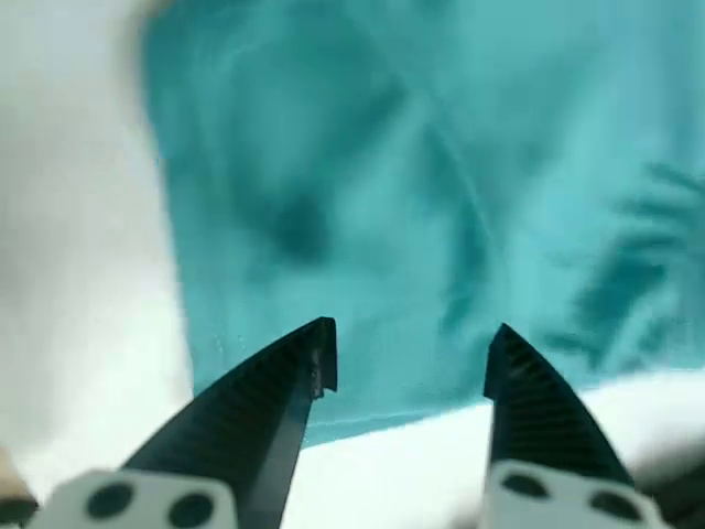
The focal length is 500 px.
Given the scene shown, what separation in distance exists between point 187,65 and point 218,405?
0.283ft

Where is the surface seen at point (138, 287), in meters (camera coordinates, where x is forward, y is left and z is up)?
(0.144, 0.065, -0.006)

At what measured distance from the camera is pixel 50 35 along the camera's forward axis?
121 millimetres

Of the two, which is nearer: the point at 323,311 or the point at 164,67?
the point at 164,67

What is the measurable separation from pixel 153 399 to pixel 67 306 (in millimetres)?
38

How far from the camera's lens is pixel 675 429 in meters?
0.200

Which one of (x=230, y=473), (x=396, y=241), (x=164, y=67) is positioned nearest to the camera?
(x=230, y=473)

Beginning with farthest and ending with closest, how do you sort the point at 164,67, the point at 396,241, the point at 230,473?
the point at 396,241 → the point at 164,67 → the point at 230,473

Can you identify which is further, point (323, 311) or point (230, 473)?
point (323, 311)

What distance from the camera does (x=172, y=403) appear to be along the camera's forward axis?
15.8 cm

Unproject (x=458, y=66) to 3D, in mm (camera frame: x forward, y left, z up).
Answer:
(139, -27, 55)

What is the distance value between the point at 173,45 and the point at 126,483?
0.103m

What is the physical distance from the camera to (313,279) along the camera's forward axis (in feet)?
0.500

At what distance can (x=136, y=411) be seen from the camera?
15.7 cm

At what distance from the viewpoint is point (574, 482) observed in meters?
0.075

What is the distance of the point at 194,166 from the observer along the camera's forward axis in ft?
0.446

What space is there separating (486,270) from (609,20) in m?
0.081

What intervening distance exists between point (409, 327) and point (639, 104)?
0.099 meters

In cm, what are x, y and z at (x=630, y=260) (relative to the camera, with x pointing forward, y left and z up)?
(17.0, -9.1, 0.1)

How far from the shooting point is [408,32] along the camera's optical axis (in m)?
0.134

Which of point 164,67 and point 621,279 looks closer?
point 164,67

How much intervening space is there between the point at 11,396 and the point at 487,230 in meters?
0.153

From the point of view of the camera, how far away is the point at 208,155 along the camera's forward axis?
0.136m
